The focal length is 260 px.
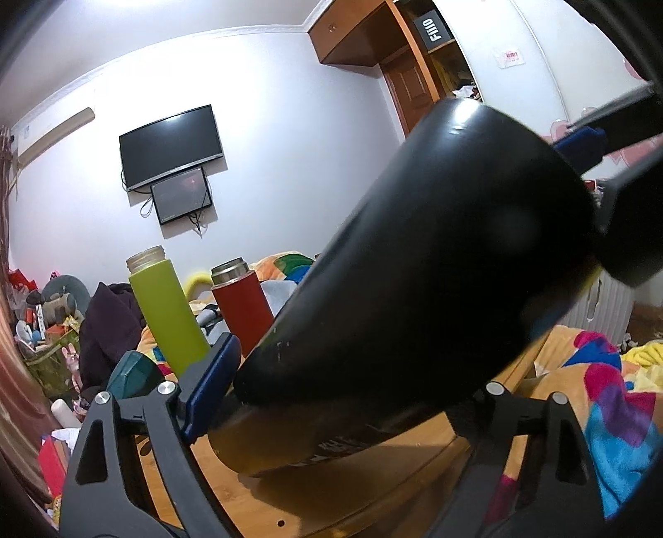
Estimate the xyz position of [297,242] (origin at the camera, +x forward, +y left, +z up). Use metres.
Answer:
(1.935, 0.262, 0.192)

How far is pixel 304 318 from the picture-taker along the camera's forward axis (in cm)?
6.5

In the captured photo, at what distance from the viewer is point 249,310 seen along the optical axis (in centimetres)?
28.5

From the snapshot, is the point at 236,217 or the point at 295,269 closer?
the point at 295,269

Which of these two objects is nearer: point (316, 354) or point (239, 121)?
point (316, 354)

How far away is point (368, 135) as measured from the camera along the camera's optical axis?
2119mm

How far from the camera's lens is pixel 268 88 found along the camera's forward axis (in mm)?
1631

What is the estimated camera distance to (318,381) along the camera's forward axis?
0.062 metres

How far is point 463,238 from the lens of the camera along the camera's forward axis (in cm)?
4.0

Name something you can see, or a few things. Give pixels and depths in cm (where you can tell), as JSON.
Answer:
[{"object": "black tapered cup", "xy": [435, 272], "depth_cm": 4.3}, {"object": "wooden table", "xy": [331, 488]}]

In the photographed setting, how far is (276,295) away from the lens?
1.995 feet

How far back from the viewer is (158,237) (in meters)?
1.438

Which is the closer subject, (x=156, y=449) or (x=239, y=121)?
(x=156, y=449)

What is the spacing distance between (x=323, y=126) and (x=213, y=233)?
1242 mm

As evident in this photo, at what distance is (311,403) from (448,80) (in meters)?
1.826

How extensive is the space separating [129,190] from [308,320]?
1878mm

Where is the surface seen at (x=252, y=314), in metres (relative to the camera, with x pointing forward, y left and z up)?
(0.287, 0.094, -0.055)

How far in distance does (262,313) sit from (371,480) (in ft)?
0.746
